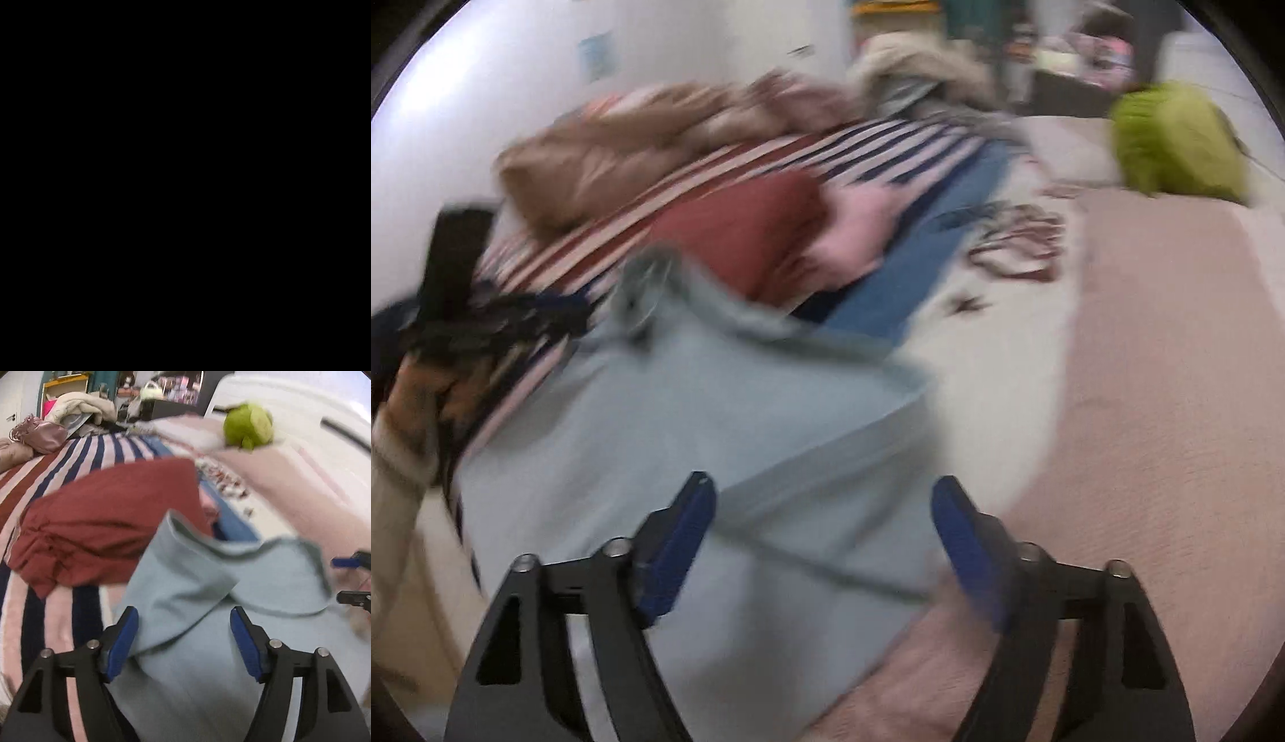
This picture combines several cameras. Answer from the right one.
the surface at (748,154) → the surface at (529,487) length (mm):
862
the surface at (612,213) → the surface at (1038,487) length (mm):
849
the surface at (771,89) → the surface at (1004,372) length (mm):
969
